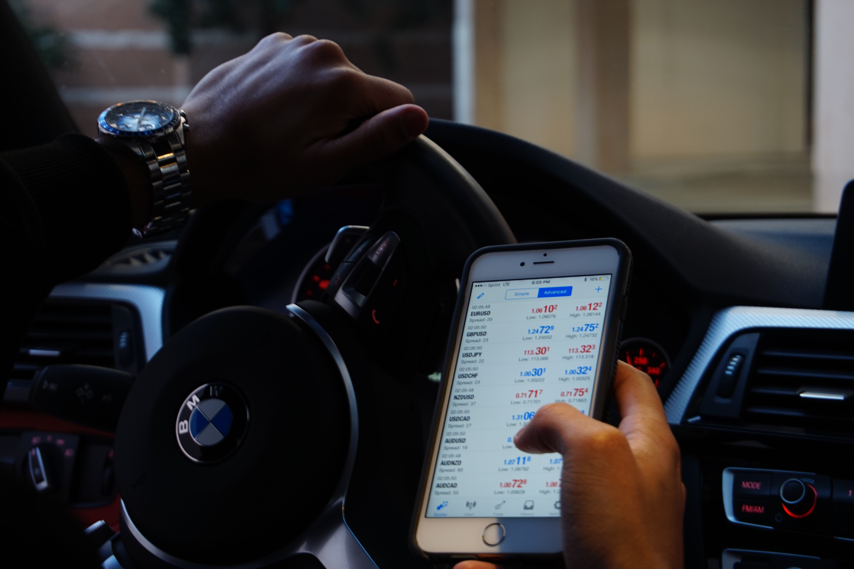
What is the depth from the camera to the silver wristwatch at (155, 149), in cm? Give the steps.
Opposite edges: (129, 101), (180, 224)
Actual size across the line of sight ≈ 7.1 cm
Size in pixels = sqrt((180 - 129)^2 + (224 - 101)^2) = 133 px
Focal length ≈ 1730 px
Distance from the camera = focal length * actual size / size in pixels = 1730 * 7.1 / 133 = 92.4 cm
